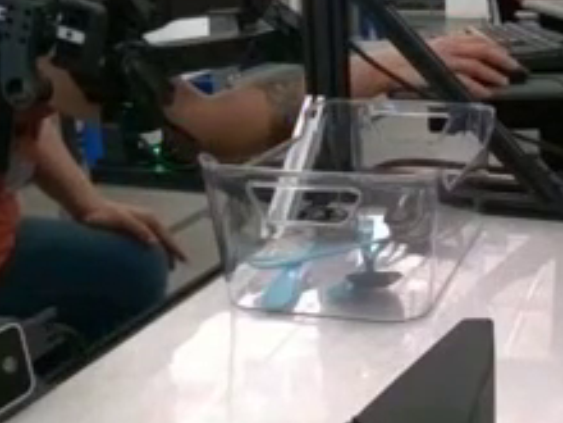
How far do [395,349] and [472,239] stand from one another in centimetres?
22.2

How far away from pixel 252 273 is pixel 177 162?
344 millimetres

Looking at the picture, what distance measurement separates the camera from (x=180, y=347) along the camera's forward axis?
1.878ft

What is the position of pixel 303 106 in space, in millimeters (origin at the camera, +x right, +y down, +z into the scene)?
(27, -111, 899)

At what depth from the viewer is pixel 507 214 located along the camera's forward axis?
0.775 metres

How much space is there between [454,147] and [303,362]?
331mm

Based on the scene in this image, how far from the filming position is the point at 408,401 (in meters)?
0.079

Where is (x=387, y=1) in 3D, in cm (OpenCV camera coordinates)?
(10.0, -19.5, 76.8)

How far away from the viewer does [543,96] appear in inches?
41.88

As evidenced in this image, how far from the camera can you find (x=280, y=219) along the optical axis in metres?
0.633

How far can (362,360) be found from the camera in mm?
530

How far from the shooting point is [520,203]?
762mm

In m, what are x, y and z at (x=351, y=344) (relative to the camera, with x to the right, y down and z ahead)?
(0.048, 0.088, 0.552)

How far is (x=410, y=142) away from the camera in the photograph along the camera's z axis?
812 mm

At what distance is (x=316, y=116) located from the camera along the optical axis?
80.5 centimetres

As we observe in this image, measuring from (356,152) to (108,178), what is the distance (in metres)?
0.290
